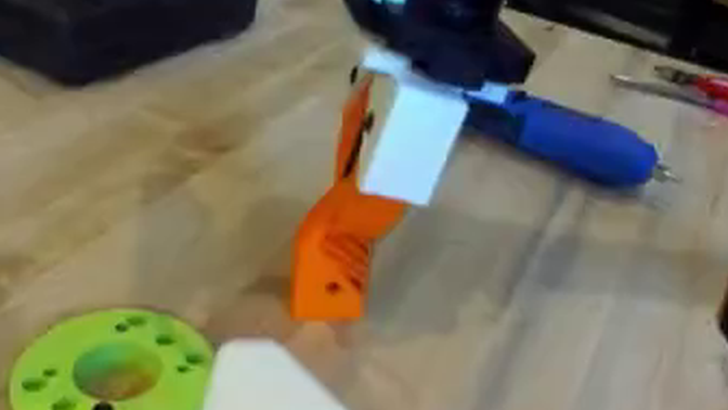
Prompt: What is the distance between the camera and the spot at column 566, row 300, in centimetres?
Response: 48.1 centimetres

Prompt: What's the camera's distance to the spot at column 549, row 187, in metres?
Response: 0.599 metres

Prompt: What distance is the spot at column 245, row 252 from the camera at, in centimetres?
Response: 47.4 centimetres

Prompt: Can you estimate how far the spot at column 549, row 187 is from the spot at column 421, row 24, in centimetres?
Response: 30.9 centimetres

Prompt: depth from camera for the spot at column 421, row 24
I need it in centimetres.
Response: 32.0 centimetres

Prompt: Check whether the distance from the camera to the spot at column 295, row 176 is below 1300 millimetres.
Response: yes

